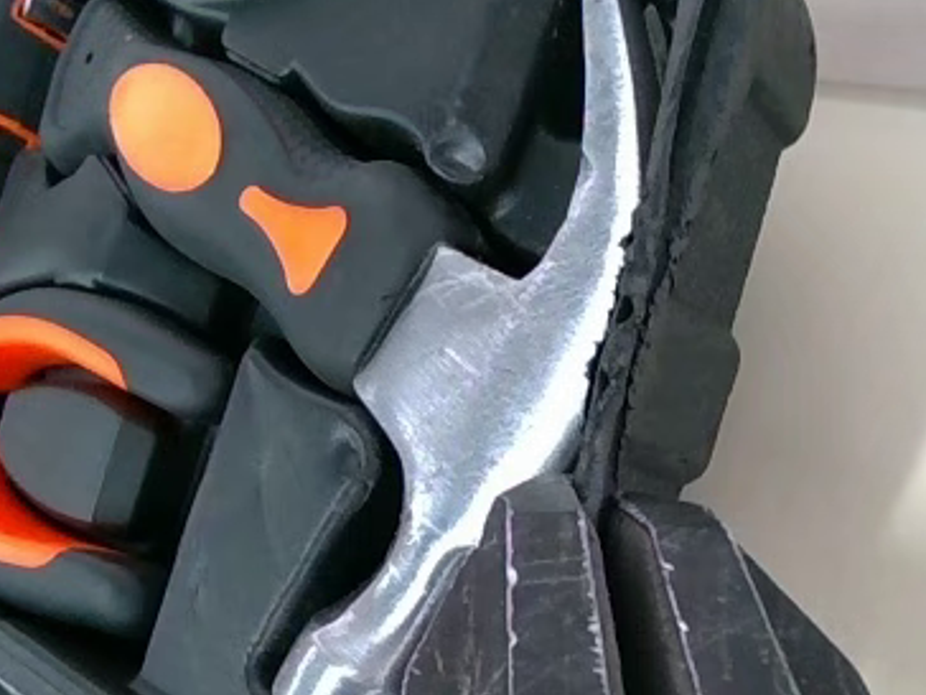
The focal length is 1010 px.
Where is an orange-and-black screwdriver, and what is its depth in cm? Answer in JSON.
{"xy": [326, 235], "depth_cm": 13.7}
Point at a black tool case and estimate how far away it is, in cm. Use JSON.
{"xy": [408, 6], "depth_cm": 14.1}
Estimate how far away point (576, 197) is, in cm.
10.7
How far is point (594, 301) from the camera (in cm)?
10.2
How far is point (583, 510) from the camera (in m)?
0.09
